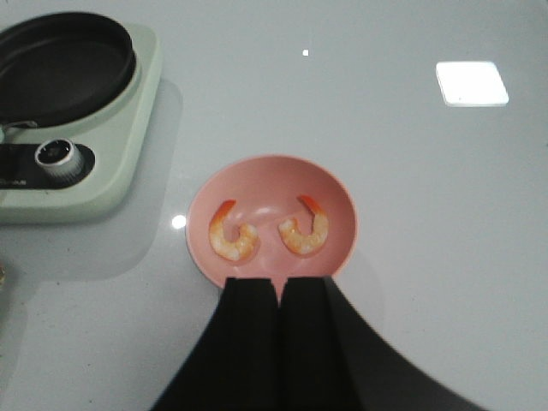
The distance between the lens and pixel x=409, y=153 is 17.4 in.
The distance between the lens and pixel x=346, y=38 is 22.0 in.
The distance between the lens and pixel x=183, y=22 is 23.2 in.
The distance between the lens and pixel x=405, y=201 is 16.1 in.
